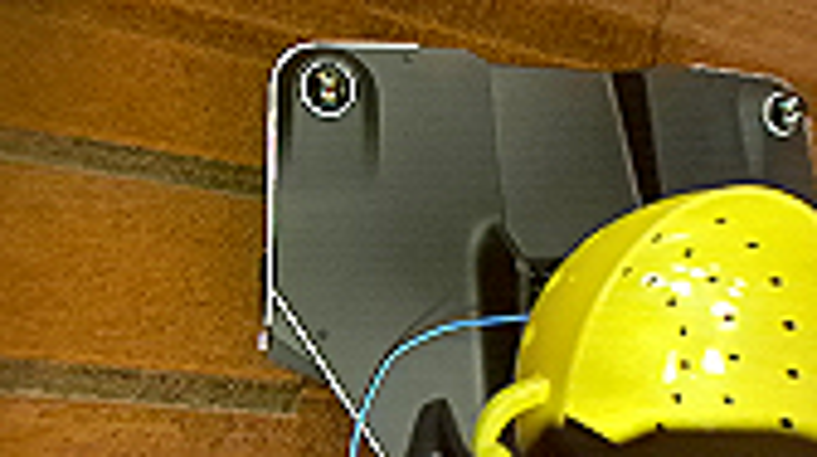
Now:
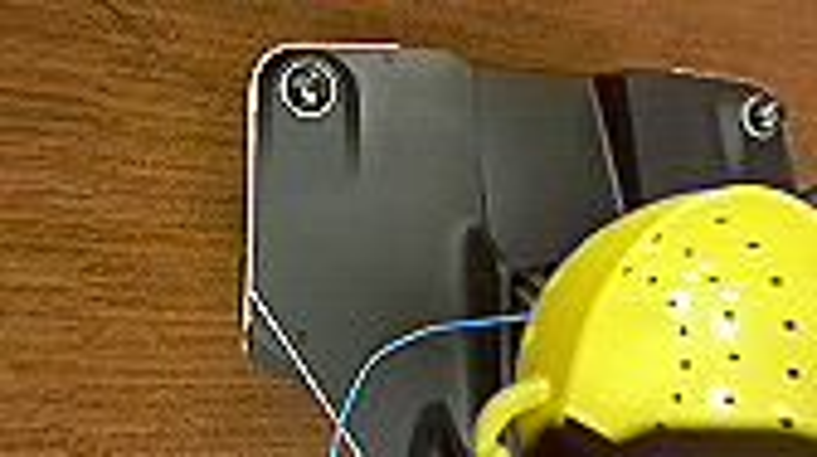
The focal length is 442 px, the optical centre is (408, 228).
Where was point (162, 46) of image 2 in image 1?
out of view
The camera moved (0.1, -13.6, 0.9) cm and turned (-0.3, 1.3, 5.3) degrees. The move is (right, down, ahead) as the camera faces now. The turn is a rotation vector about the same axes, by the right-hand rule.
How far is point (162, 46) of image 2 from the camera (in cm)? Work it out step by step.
Match in image 1: out of view, so can't triangulate
Depth by eye ≈ 50.6 cm
